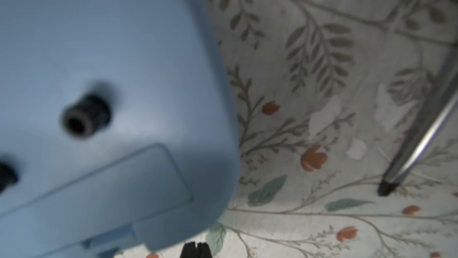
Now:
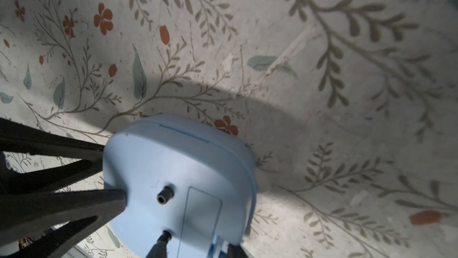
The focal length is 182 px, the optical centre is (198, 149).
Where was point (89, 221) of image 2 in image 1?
moved
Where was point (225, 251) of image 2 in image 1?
moved
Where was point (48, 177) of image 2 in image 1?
moved
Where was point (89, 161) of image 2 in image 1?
moved
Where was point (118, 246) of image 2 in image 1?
out of view
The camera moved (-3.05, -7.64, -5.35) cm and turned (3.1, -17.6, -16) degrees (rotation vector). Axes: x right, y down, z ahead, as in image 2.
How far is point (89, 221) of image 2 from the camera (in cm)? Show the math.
Same point in image 1: it moved, so can't triangulate
Depth ≈ 9.5 cm
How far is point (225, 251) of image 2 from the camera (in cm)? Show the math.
Same point in image 1: it moved, so can't triangulate
Depth ≈ 9.2 cm
